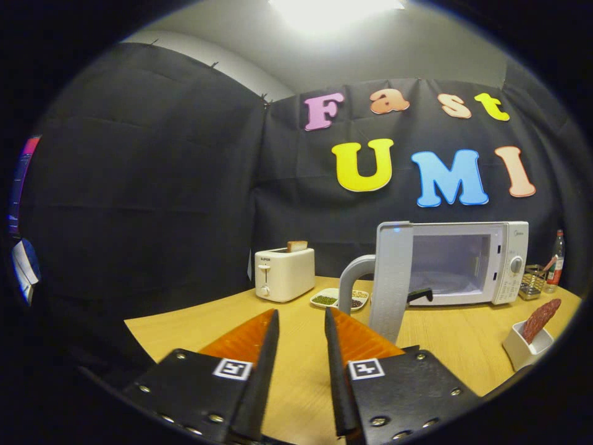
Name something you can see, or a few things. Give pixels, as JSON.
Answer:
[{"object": "white holder", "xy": [524, 351]}]

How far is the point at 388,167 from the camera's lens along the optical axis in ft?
2.705

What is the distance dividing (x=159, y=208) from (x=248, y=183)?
0.485 meters

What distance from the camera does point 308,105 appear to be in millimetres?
1085

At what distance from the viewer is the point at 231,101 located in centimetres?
90.6

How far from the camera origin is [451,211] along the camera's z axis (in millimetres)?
654

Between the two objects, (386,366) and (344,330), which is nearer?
(386,366)

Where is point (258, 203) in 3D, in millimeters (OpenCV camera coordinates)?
(-197, -116, 1033)

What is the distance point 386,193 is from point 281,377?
839 millimetres

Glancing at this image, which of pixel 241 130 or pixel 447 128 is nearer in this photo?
pixel 447 128

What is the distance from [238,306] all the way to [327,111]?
3.926 feet

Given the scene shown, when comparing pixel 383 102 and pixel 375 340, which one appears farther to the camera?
pixel 383 102

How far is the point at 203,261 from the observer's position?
76.2 centimetres

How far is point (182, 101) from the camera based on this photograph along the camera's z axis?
0.656 m

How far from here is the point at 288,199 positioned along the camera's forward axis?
998 mm

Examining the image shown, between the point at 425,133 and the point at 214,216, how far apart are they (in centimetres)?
108.8

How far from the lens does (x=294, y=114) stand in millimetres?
1087

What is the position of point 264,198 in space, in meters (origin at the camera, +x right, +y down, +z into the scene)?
(-0.168, -0.145, 1.029)
